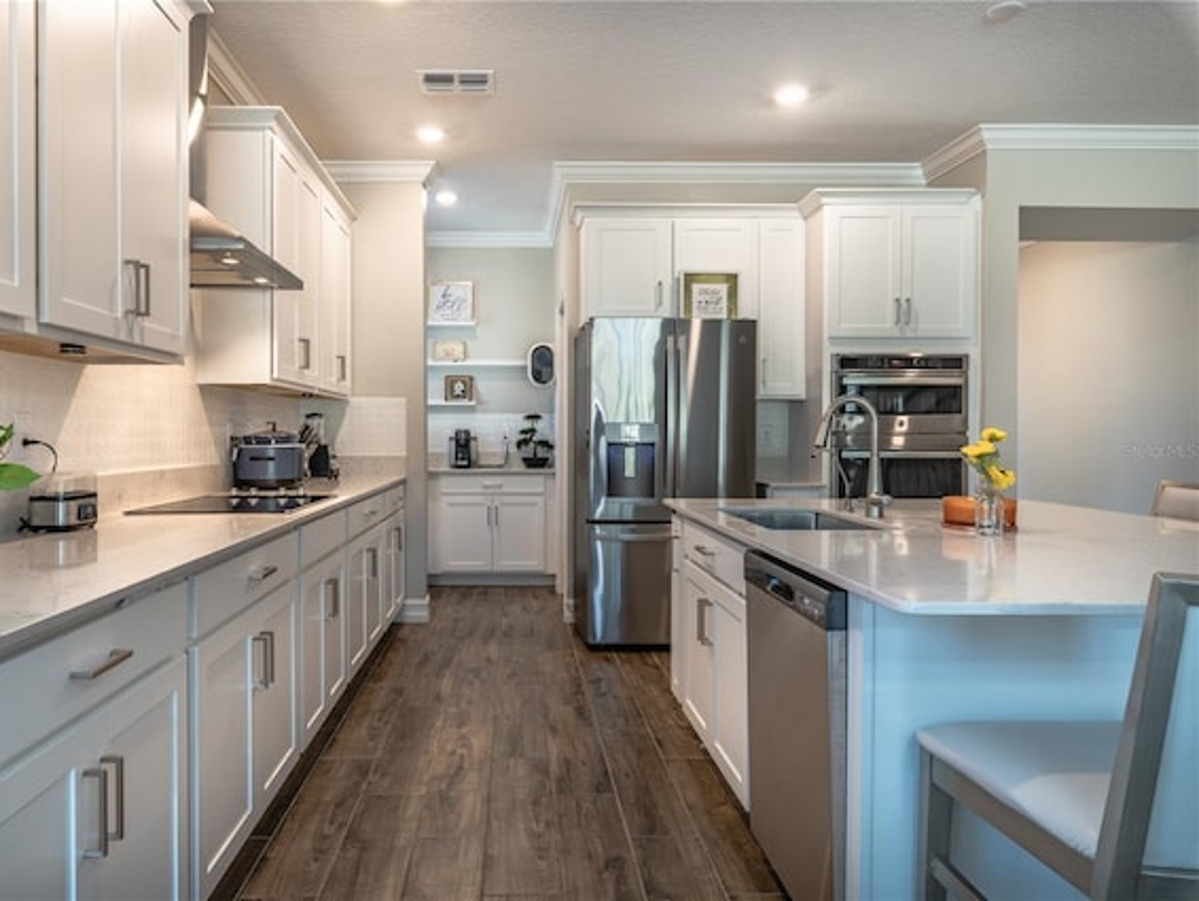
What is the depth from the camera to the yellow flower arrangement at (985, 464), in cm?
192.9
